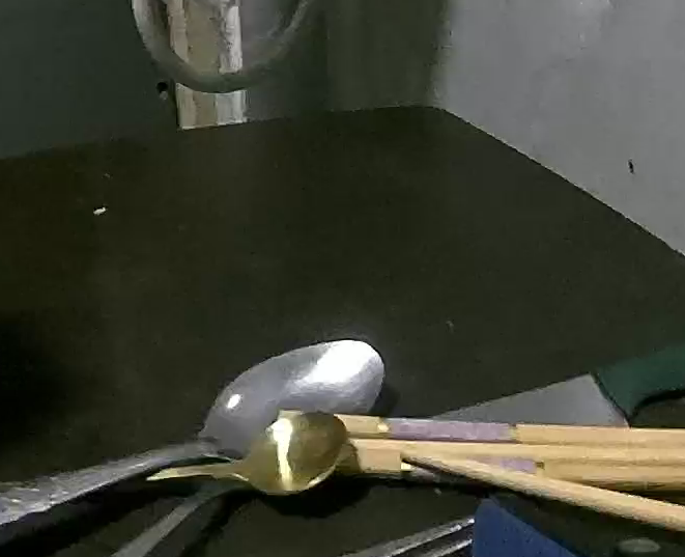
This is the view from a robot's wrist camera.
> Quick sanity check: the spot at (423,294) more than 10 cm out from the camera? Return a boolean.
true
> Quick sanity check: the spot at (456,526) more than 10 cm out from the camera? Return a boolean.
true
> Quick sanity check: the spot at (333,404) more than 50 cm out from the camera? Return a boolean.
false
> Quick sanity check: the spot at (166,301) more than 10 cm out from the camera? Return a boolean.
true
> Quick sanity check: the spot at (133,517) more than 40 cm out from the camera? Return a boolean.
false
> Quick sanity check: the spot at (453,328) more than 21 cm out from the camera? Return a boolean.
true
